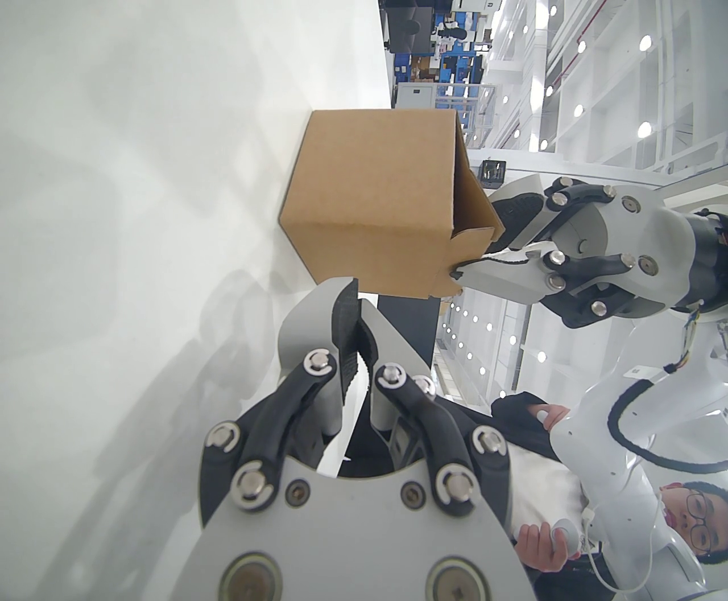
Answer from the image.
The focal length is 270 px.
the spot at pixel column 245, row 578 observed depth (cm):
5
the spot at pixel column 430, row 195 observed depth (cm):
13
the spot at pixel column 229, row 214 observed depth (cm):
10
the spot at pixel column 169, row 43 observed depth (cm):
6
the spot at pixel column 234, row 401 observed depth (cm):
11
